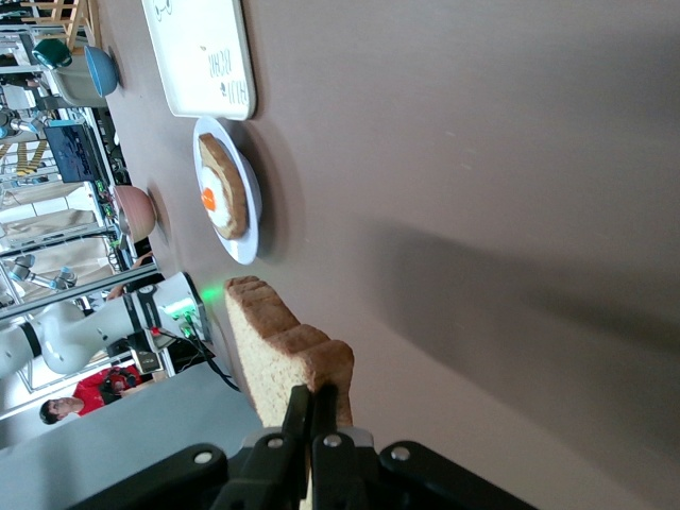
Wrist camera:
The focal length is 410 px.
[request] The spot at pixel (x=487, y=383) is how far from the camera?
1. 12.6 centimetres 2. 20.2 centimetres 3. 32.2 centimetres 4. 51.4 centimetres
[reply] 3.
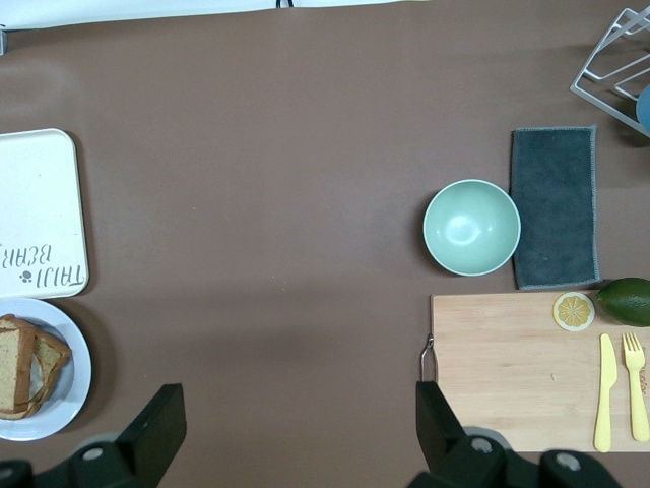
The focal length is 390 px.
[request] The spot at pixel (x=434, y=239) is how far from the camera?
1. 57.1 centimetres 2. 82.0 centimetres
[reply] 1.
